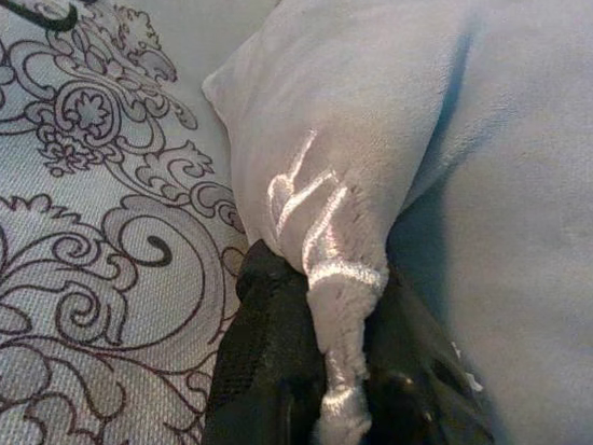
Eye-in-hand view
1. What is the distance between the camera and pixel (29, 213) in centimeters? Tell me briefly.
Roughly 13 centimeters from the viewpoint.
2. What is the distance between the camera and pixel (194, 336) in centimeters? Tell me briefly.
Roughly 13 centimeters from the viewpoint.
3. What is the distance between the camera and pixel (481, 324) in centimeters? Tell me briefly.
Roughly 9 centimeters from the viewpoint.
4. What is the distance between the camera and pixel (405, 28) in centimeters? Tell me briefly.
Roughly 11 centimeters from the viewpoint.
